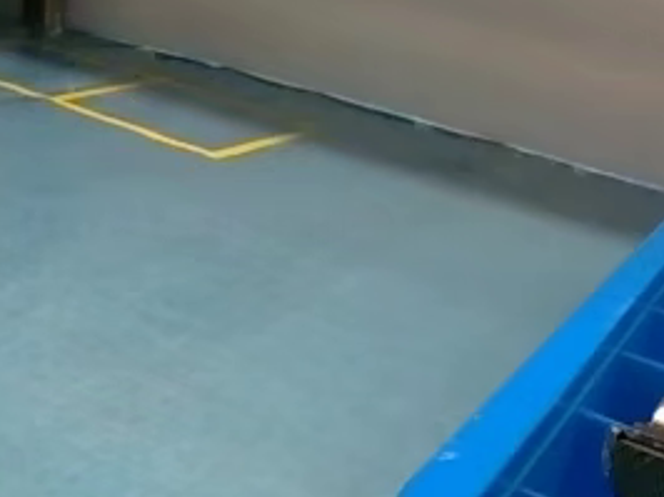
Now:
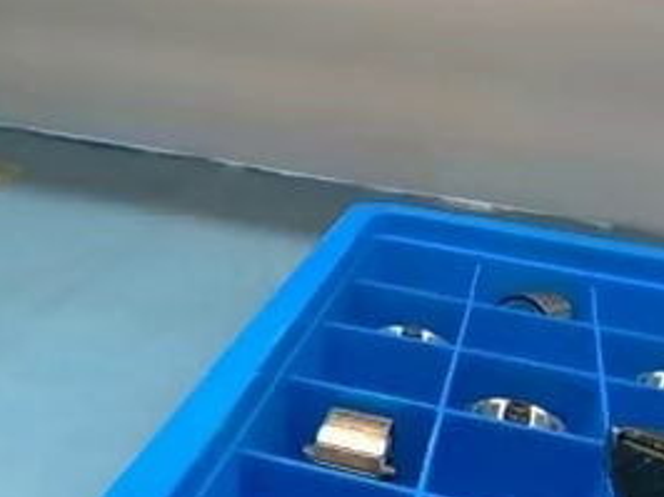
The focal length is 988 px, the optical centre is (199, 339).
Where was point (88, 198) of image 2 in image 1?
[386, 166]
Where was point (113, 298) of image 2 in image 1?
[414, 261]
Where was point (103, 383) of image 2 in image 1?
[408, 336]
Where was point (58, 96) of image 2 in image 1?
[362, 65]
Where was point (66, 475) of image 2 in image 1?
[375, 413]
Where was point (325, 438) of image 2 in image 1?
out of view
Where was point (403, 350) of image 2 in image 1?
out of view
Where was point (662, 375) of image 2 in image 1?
out of view
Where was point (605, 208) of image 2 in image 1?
out of view
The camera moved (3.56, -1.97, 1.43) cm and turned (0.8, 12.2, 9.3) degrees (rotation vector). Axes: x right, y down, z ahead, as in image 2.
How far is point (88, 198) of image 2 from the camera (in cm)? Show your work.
Same point in image 1: (386, 166)
Lens distortion: small
Corrected for the turn = (386, 166) rotated by (-0.8, -12.2, -9.3) degrees = (145, 172)
Parallax in x = 145 − 88 = 57 px
Pixels from centre = 145 − 199 = -54 px
Depth = (focal length × move right − pixels from centre × move ahead) / parallax = (988 × 3.56 − (-54) × 1.43) / 57 = (3517.28 − (-77.22)) / 57 = 3594.5 / 57 = 63.1 cm
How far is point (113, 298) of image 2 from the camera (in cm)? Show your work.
Same point in image 1: (414, 261)
Lens distortion: small
Corrected for the turn = (414, 261) rotated by (-0.8, -12.2, -9.3) degrees = (187, 260)
Parallax in x = 187 − 113 = 74 px
Pixels from centre = 187 − 199 = -12 px
Depth = (focal length × move right − pixels from centre × move ahead) / parallax = (988 × 3.56 − (-12) × 1.43) / 74 = (3517.28 − (-17.16)) / 74 = 3534.44 / 74 = 47.8 cm
